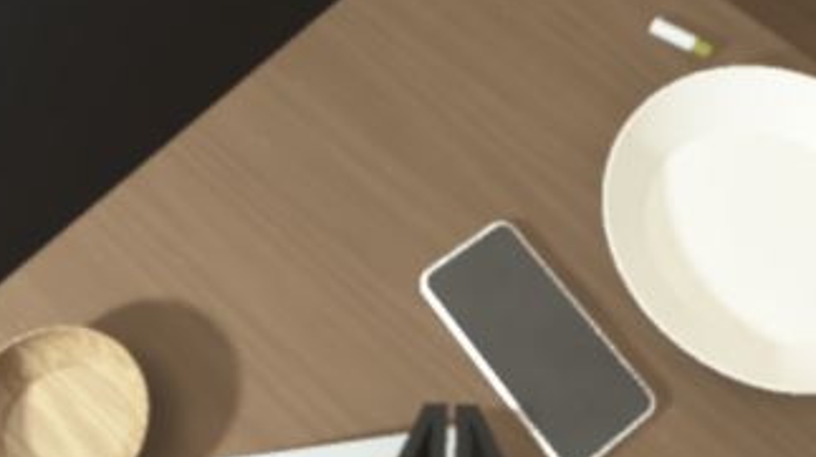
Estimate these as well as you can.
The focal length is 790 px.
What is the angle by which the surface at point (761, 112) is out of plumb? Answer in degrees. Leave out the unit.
53
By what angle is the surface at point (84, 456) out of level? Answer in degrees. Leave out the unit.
0
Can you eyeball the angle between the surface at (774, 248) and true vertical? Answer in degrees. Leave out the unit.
90
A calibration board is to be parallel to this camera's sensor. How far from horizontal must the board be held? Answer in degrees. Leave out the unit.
21
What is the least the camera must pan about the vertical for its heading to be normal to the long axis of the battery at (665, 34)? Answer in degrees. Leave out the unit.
31
